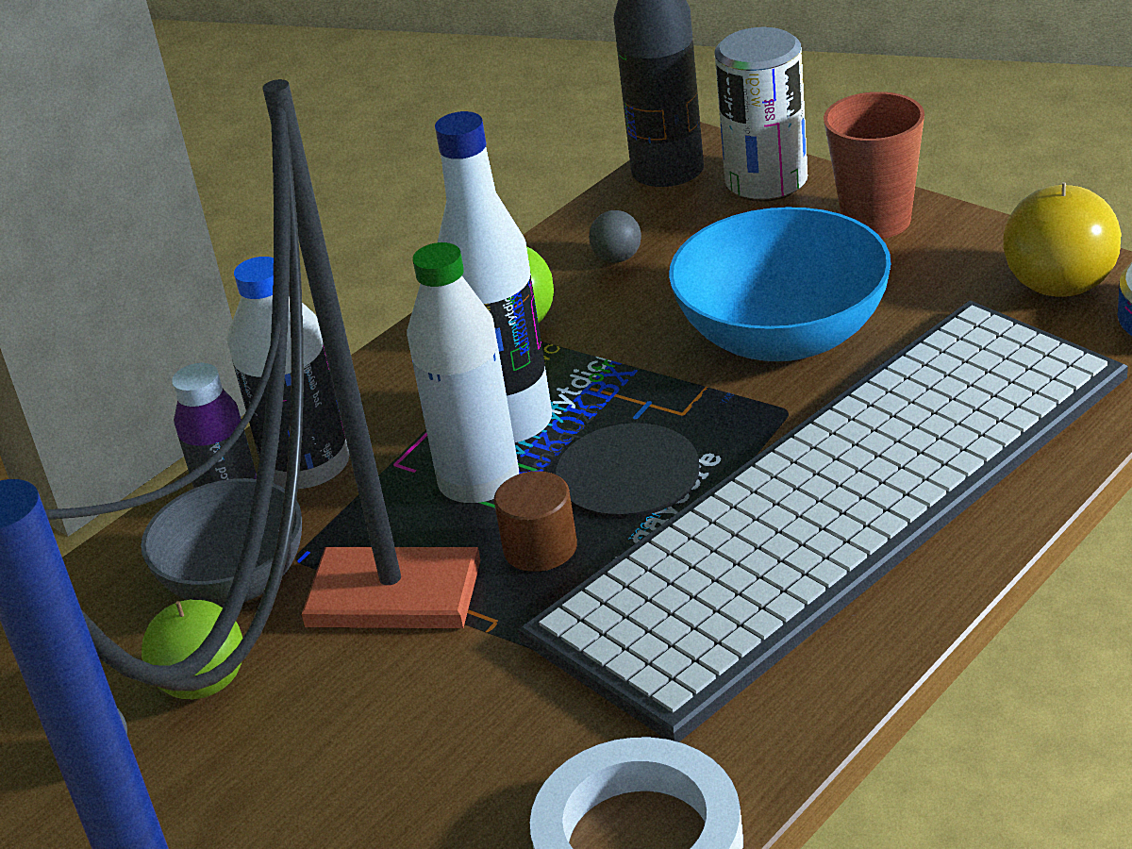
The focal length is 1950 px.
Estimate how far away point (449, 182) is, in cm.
122.9
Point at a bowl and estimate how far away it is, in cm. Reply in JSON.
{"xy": [780, 281], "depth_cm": 142.9}
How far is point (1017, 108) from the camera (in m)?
3.48
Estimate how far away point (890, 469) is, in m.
1.23
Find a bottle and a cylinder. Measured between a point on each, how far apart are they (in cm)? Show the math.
Bottle: at (319, 392), depth ≈ 128.6 cm
Cylinder: at (536, 521), depth ≈ 119.6 cm
Difference across the image ≈ 16.5 cm
Depth difference = 128.6 - 119.6 = 9.0 cm
Distance = √(difference across the image² + depth difference²) = √(16.5² + 9.0²) = 18.8 cm
